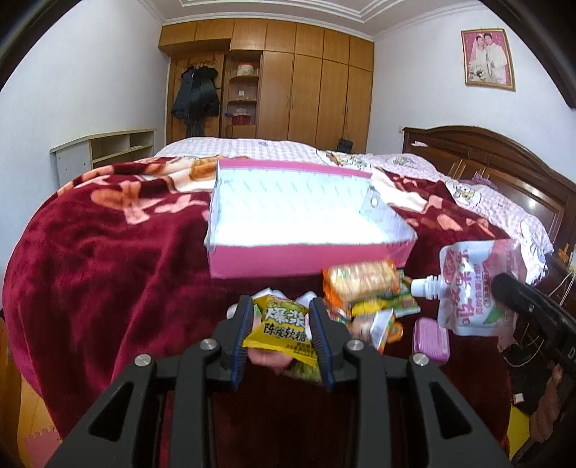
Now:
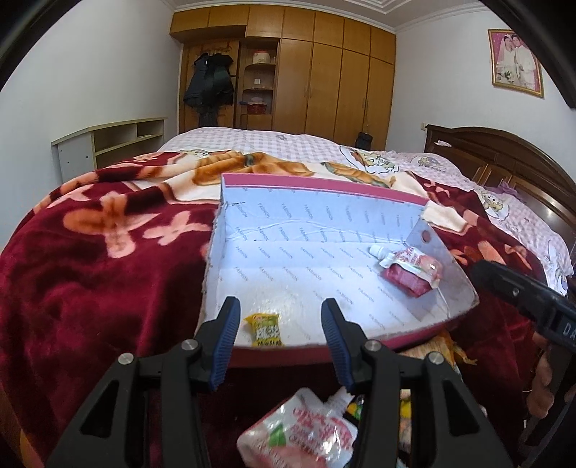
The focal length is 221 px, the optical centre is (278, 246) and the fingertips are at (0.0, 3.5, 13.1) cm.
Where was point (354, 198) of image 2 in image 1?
[311, 175]
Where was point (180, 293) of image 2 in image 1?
[190, 236]
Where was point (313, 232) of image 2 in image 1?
[283, 202]
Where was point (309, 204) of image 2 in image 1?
[279, 180]
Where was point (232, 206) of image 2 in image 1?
[224, 183]
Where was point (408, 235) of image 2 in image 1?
[361, 204]
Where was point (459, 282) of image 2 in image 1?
[402, 229]
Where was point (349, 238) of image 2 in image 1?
[311, 206]
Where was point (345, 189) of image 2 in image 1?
[303, 169]
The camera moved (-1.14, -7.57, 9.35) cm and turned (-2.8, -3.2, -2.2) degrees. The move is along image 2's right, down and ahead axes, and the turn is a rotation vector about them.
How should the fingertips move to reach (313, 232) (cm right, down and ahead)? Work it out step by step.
Match in image 1: (283, 202)
Lens distortion: small
Corrected for the turn = (283, 202) rotated by (2.8, 3.2, 2.2) degrees = (297, 191)
Shift in y = 191 - 232 = -41 px
Pixels from centre = 191 - 246 = -55 px
Depth = (focal length × move down - pixels from centre × move ahead) / shift = (221 × (-7.57) - (-55) × 9.35) / (-41) = (-1672.97 - (-514.25)) / (-41) = -1158.72 / (-41) = 28.3 cm
Right of the camera = (x - centre x) × depth / focal length = (313 - 278) × 28.3 / 221 = 4.5 cm
Down from the camera = (y - centre y) × depth / focal length = (232 - 246) × 28.3 / 221 = -1.8 cm
From the fingertips = (right, down, depth) - fingertips = (4.5, -1.8, 28.3) - (0.0, 3.5, 13.1) = (4.5, -5.3, 15.2) cm
Between the fingers? no
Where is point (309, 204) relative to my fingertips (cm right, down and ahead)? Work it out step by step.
Match in image 1: (279, 180)
Lens distortion: small
Corrected for the turn = (279, 180) rotated by (2.8, 3.2, 2.2) degrees = (294, 168)
Shift in y = 168 - 204 = -36 px
Pixels from centre = 168 - 246 = -78 px
Depth = (focal length × move down - pixels from centre × move ahead) / shift = (221 × (-7.57) - (-78) × 9.35) / (-36) = (-1672.97 - (-729.3)) / (-36) = -943.67 / (-36) = 26.2 cm
Right of the camera ≈ 3.8 cm
Down from the camera ≈ -5.1 cm
From the fingertips = (right, down, depth) - fingertips = (3.8, -5.1, 26.2) - (0.0, 3.5, 13.1) = (3.8, -8.6, 13.1) cm
Between the fingers? no
